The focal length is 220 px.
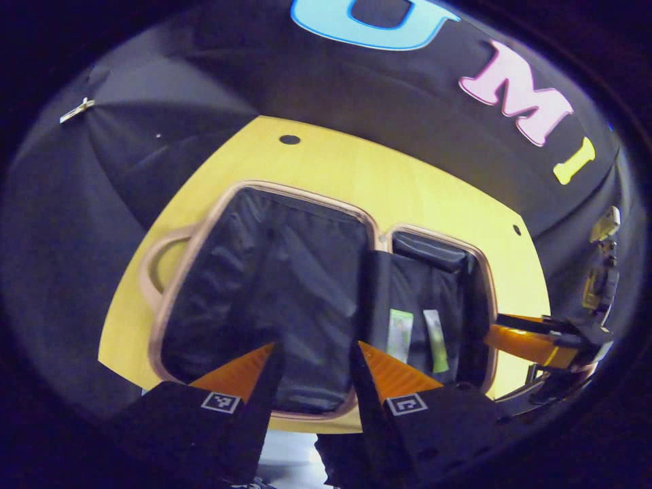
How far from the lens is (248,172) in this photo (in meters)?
0.411

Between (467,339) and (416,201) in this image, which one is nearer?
(467,339)

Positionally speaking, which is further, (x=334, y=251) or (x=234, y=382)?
(x=334, y=251)

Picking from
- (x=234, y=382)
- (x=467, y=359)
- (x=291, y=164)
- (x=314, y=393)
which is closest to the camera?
(x=234, y=382)

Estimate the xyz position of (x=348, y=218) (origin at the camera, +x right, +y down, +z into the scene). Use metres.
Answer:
(0.033, -0.044, 0.315)

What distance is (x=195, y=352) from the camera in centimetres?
17.4

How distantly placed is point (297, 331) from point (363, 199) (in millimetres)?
334

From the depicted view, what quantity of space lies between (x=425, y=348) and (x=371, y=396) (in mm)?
265

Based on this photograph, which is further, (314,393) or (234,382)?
(314,393)

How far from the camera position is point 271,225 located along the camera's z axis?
28.8cm

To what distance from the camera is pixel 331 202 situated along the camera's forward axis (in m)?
0.308

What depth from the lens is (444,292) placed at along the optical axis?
1.127ft

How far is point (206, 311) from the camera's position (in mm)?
206

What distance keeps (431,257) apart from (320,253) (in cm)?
20.4

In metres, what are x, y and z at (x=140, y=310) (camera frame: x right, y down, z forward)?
(-0.253, 0.102, 0.204)

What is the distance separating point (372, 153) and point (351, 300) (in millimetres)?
494

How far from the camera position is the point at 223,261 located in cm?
24.2

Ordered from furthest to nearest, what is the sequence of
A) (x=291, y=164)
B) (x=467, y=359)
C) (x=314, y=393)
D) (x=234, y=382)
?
(x=291, y=164)
(x=467, y=359)
(x=314, y=393)
(x=234, y=382)

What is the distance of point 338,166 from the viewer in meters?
0.490

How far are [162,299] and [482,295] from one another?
18.53 inches

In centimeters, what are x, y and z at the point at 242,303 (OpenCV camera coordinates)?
(-9.4, 7.6, 22.6)

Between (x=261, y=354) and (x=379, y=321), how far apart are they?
0.500 feet

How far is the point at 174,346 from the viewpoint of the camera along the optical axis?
0.165 metres
